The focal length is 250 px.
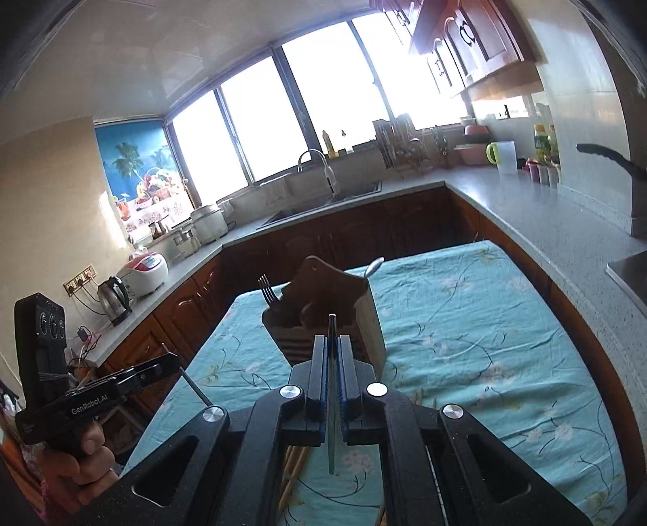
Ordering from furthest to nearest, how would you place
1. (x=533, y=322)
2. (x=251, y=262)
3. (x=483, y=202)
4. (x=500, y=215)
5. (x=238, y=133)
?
(x=238, y=133), (x=251, y=262), (x=483, y=202), (x=500, y=215), (x=533, y=322)

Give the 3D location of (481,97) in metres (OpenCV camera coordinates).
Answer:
(1.025, -1.216, 1.109)

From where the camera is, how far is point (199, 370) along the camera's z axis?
496 millimetres

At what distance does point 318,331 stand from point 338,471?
0.184m

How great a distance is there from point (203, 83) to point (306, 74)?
1013 mm

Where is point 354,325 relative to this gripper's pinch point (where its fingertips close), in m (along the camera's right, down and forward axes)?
(0.029, 0.019, 0.157)

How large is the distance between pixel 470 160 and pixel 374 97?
889mm

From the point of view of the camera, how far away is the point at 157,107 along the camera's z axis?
5.116 feet

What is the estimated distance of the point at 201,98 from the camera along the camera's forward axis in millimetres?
1703

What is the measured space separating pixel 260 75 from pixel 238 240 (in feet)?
4.944

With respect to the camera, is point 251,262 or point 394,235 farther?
point 251,262

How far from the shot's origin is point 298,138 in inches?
71.27

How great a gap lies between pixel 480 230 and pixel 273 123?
6.015ft

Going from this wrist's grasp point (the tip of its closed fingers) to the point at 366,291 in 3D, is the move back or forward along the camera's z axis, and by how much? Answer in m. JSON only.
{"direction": "forward", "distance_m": 0.189}

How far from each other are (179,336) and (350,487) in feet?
4.021

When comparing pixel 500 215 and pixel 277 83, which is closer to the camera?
pixel 500 215

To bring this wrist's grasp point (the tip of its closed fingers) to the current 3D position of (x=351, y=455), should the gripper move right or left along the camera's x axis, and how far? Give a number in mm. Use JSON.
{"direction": "right", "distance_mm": 26}

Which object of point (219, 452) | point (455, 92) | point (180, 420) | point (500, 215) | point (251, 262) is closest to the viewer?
point (219, 452)

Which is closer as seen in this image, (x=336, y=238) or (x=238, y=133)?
(x=336, y=238)

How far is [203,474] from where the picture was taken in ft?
0.140

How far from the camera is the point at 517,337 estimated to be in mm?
293

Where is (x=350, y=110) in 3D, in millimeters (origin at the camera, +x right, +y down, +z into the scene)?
(169, -1297, 1614)

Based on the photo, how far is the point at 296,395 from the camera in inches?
3.03

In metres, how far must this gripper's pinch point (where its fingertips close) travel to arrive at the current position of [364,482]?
0.215

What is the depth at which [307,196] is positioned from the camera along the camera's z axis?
1.826 meters

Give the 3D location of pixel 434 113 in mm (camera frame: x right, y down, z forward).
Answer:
(797, -1243, 1470)

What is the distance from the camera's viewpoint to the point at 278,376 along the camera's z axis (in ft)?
1.370
